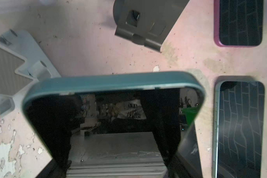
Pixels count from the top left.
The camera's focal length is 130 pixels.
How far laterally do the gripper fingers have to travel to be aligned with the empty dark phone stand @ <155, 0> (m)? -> right 0.038 m
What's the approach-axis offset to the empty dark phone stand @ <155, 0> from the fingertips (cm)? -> 7.8 cm
